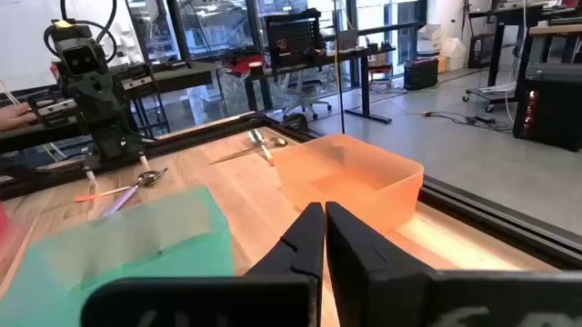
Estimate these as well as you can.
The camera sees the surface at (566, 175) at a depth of 75 inches.
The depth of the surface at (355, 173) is 18 inches.
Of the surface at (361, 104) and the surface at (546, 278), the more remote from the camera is the surface at (361, 104).
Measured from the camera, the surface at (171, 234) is 15 inches away.
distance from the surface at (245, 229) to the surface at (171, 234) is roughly 4 inches
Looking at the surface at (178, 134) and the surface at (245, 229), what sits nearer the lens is the surface at (245, 229).
